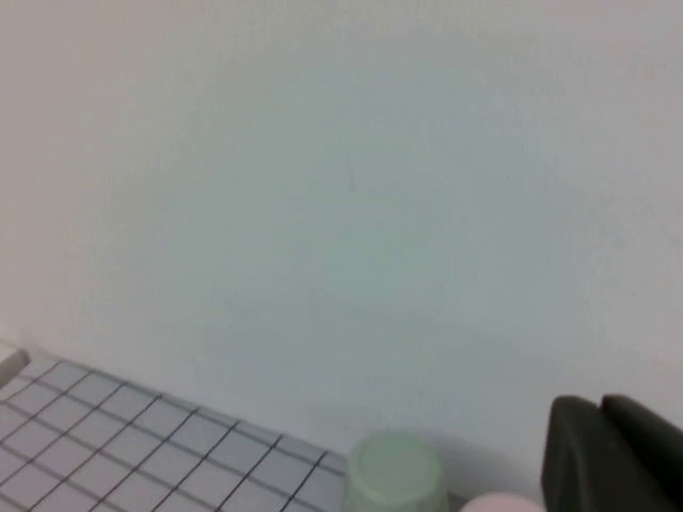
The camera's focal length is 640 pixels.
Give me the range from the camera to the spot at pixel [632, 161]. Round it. Estimated at 32 cm.
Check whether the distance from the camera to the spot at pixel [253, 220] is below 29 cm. no
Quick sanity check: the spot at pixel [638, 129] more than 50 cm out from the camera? no
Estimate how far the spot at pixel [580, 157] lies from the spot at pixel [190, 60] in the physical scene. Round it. approx 25 cm
